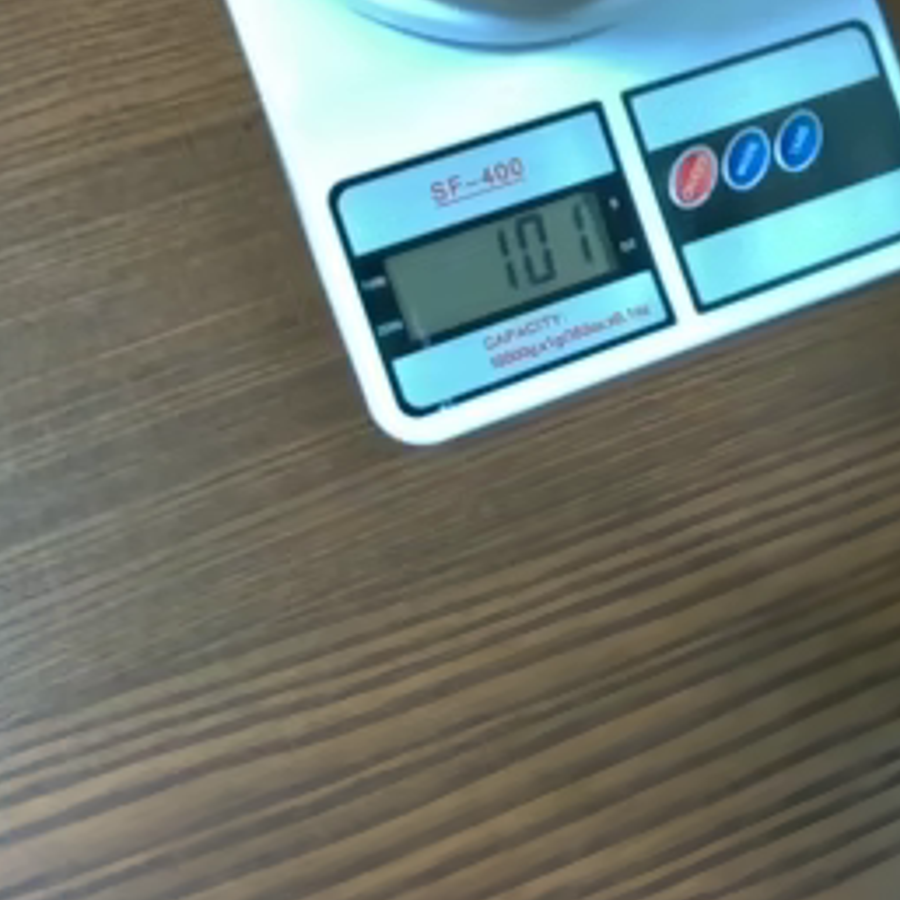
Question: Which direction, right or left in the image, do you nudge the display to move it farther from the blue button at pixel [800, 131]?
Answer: Left

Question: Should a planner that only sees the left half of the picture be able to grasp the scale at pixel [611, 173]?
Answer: No

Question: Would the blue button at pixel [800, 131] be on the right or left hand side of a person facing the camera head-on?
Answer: Left

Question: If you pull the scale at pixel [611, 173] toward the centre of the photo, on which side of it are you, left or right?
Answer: Left

